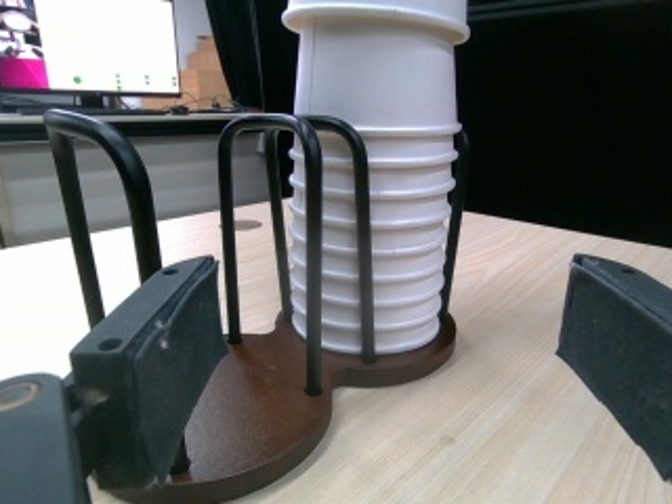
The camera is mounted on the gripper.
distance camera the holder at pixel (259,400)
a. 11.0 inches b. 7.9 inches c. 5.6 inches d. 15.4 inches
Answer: b. 7.9 inches
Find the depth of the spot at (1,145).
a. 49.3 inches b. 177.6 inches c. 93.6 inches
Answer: a. 49.3 inches
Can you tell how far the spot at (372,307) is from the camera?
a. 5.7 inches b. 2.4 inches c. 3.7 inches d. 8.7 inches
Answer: d. 8.7 inches
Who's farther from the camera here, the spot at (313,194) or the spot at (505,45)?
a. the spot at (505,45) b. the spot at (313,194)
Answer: a. the spot at (505,45)
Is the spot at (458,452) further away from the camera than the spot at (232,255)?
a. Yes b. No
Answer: b. No
